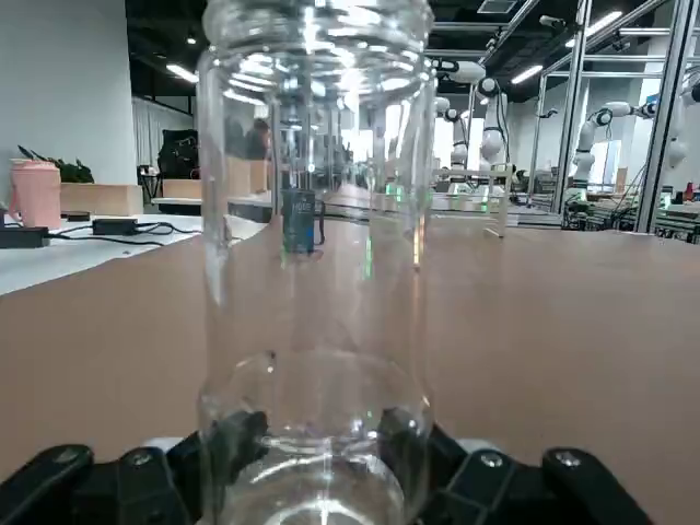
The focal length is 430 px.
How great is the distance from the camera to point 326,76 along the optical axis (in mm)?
75

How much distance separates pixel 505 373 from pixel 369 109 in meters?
0.272

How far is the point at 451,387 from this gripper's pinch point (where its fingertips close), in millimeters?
148

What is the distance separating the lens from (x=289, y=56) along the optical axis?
7.5 cm

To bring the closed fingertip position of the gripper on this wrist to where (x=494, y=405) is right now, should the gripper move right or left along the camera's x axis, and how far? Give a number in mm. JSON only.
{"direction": "right", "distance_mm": 96}

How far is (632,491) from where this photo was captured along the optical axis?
0.190 metres

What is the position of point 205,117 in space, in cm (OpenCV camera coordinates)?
(-2.8, -2.9, 8.2)

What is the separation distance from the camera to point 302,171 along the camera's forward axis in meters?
0.079

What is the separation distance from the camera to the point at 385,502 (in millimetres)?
94

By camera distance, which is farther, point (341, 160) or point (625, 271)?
point (625, 271)

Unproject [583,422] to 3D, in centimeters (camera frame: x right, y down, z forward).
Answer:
(13.5, 9.0, 24.5)

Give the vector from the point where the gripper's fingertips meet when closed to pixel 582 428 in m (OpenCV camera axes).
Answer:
(0.139, 0.040, 0.082)

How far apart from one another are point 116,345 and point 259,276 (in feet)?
0.993

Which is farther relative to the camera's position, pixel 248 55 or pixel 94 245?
pixel 94 245

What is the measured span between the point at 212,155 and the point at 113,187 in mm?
1444

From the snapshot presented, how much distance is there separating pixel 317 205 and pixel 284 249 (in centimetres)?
1.1

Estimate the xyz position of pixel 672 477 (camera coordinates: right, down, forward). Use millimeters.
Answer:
(152, 99, 200)

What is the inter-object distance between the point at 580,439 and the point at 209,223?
23.2cm

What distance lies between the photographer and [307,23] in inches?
2.86

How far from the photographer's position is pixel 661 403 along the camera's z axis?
269 mm

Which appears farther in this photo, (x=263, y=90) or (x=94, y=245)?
(x=94, y=245)

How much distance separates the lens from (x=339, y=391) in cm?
8.7

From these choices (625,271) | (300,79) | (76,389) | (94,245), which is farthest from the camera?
(94,245)

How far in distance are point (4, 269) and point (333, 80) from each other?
0.687m

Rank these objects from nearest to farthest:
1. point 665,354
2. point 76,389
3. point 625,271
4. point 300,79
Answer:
1. point 300,79
2. point 76,389
3. point 665,354
4. point 625,271

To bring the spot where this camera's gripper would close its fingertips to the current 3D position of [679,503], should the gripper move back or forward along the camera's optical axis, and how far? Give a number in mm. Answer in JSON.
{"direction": "forward", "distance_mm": 28}

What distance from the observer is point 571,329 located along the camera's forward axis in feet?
1.319
